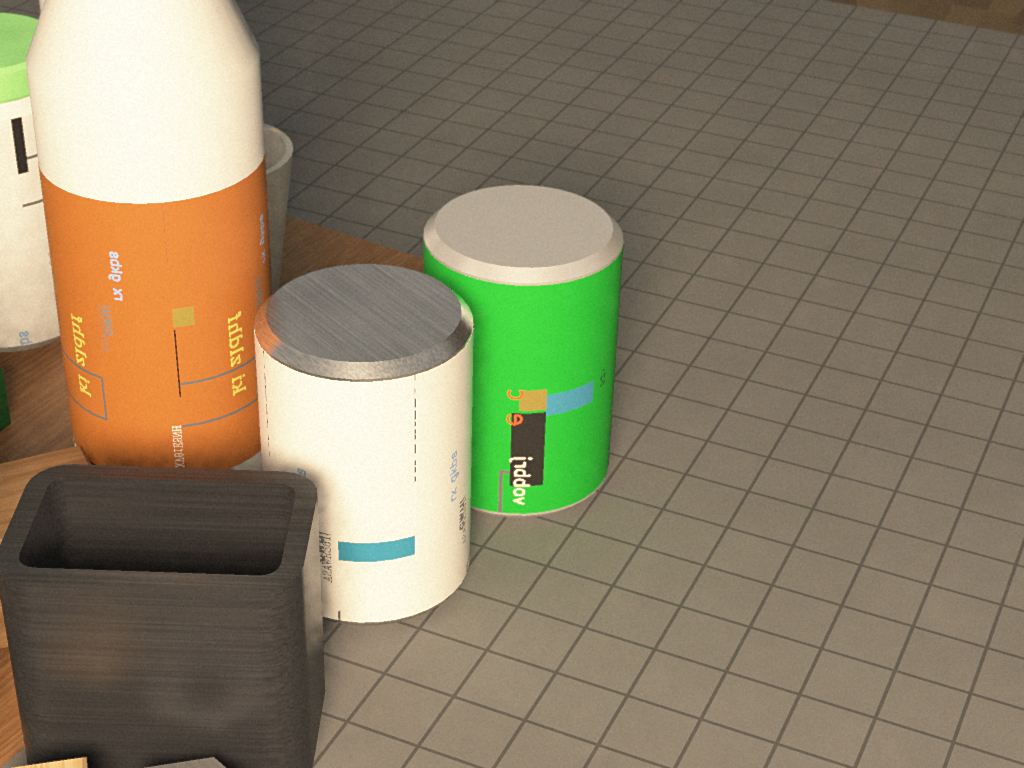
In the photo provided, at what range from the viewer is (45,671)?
0.542 m

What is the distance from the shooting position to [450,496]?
62.1 cm

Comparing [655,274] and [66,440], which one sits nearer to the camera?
[66,440]

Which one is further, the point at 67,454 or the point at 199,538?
the point at 67,454

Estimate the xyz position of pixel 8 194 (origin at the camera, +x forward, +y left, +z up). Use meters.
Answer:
(0.741, 0.208, 0.078)

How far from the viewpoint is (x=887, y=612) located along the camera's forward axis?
2.135 feet

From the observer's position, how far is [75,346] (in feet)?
2.043

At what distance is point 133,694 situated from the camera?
1.793 feet

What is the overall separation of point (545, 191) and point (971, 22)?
2817 mm

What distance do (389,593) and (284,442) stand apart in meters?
0.067

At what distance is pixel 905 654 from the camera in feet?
2.072

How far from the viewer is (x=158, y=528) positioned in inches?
22.81

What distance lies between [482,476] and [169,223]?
0.537ft

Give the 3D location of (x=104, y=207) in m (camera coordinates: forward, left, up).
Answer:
(0.582, 0.132, 0.057)

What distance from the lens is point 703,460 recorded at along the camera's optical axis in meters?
0.730

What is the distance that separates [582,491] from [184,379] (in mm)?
165

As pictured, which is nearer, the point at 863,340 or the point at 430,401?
the point at 430,401
